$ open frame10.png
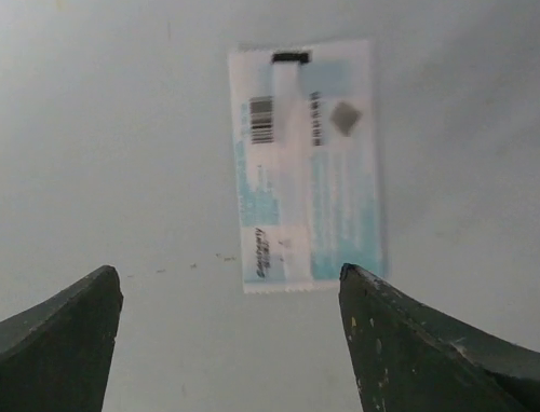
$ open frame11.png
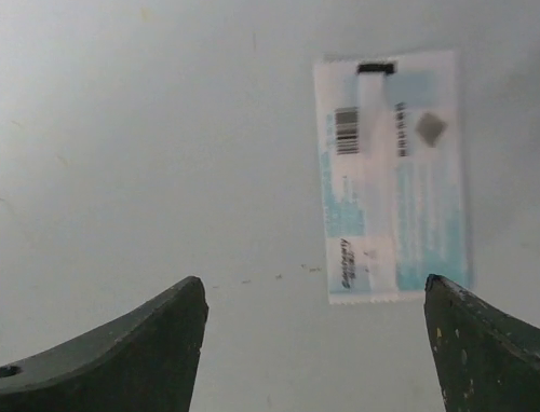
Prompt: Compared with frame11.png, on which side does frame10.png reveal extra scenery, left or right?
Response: right

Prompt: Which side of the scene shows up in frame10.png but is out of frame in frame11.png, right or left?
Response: right

